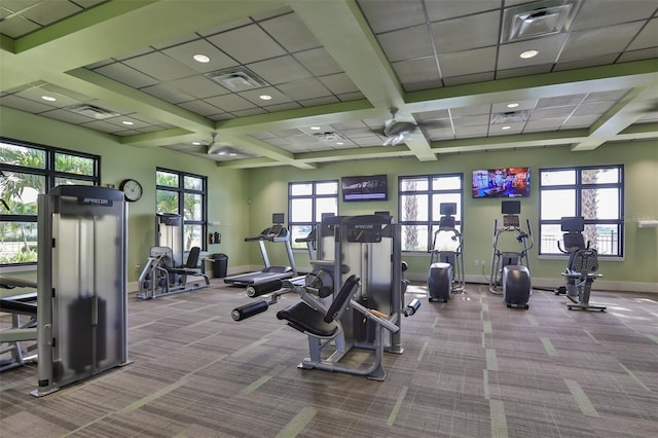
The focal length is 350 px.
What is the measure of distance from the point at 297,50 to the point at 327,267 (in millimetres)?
2324

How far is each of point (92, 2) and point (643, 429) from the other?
515 centimetres

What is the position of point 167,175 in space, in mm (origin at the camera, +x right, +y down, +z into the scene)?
(-3805, -1027, 8258)

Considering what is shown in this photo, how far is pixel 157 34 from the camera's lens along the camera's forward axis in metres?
3.12

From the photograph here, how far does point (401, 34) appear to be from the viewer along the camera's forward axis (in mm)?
3420

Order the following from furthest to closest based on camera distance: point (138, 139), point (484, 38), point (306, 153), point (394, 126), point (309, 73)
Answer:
1. point (306, 153)
2. point (138, 139)
3. point (394, 126)
4. point (309, 73)
5. point (484, 38)

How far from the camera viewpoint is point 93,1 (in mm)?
2928

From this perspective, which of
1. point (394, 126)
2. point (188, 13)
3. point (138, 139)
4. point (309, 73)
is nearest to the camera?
point (188, 13)

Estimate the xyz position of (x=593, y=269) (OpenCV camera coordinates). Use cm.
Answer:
(428, 82, 568)

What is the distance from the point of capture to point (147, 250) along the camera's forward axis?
760cm

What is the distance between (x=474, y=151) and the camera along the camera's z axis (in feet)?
27.5

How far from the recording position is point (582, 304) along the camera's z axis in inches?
219

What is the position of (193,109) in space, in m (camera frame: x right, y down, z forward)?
(-2.17, -1.76, 5.65)

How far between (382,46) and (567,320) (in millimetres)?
4448

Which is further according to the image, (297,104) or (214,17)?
(297,104)

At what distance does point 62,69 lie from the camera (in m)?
3.77

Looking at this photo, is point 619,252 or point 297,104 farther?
point 619,252

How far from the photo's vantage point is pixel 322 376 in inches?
121

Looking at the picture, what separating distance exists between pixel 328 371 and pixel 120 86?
14.3 feet

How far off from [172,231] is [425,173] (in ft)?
20.3

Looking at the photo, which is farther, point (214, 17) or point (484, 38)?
point (484, 38)

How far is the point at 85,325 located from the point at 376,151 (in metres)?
6.61

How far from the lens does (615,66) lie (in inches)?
158
